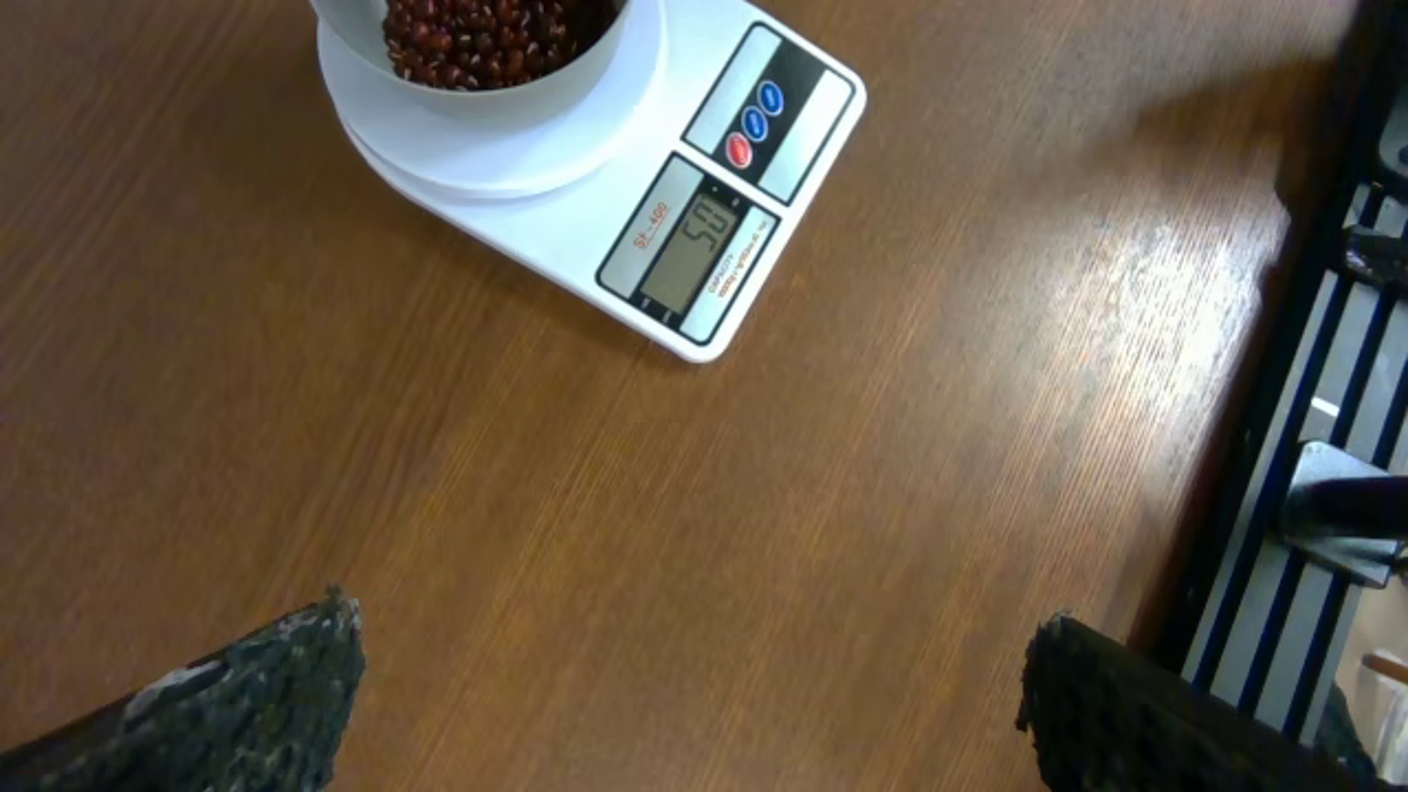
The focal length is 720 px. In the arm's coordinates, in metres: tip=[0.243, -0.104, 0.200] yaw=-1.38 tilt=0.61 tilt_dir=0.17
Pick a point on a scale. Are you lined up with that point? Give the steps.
Scale: pixel (577, 196)
Going straight down, the gripper lands at: (695, 555)
Offset right in the image ≈ -0.051 m
Offset up in the image ≈ 0.148 m
Image right, in the arm's axes = (cos(yaw), sin(yaw)) = (cos(-1.38), sin(-1.38)) = (0.190, -0.982)
Image up, in the arm's axes = (-sin(yaw), cos(yaw)) = (0.982, 0.190)
Move = offset right × image right + offset up × image up = -0.051 × (0.190, -0.982) + 0.148 × (0.982, 0.190) = (0.136, 0.078) m
Goal = tip + move = (0.243, -0.104) + (0.136, 0.078) = (0.379, -0.026) m
Length of the move = √(0.136² + 0.078²) = 0.157 m
Lined up (within 0.02 m)? 0.157 ≥ 0.02, so no
